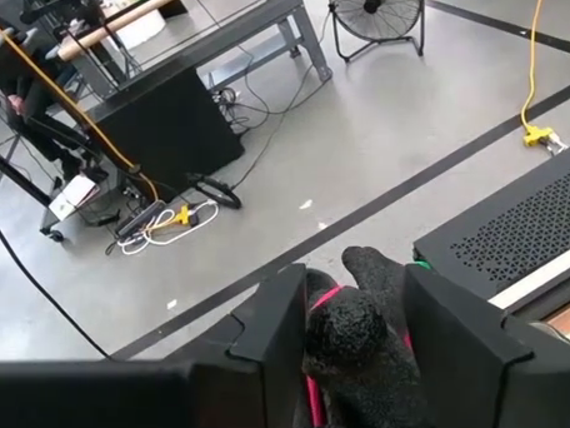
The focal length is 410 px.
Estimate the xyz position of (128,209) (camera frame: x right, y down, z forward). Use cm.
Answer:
(-91.7, -2.5, 247.4)

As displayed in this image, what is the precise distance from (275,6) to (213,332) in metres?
2.494

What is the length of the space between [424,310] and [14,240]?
330.7 centimetres

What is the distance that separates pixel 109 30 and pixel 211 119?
0.665 metres

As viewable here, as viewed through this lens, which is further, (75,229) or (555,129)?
(75,229)

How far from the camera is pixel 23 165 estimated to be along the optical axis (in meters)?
3.477

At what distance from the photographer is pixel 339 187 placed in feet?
6.130

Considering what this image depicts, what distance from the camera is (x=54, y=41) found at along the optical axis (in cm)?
229.9

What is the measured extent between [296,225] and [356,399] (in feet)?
5.578

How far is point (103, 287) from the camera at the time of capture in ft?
6.896

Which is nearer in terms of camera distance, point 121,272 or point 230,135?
point 121,272

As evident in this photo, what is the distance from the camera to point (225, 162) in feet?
7.736

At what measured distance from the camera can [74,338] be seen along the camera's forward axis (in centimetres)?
191.5

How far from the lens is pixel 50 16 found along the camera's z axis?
2237 mm

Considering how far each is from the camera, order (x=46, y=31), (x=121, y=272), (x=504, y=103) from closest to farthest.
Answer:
1. (x=504, y=103)
2. (x=121, y=272)
3. (x=46, y=31)

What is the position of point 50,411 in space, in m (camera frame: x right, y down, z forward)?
(-0.021, 0.018, 0.038)

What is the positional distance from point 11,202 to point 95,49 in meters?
1.656

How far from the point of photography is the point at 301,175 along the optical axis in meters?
2.038

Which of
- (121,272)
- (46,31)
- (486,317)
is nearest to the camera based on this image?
(486,317)

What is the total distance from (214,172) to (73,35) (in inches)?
38.25

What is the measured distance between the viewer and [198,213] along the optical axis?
219.5cm

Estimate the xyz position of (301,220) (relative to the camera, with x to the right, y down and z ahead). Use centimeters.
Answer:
(8.0, 3.1, 182.1)
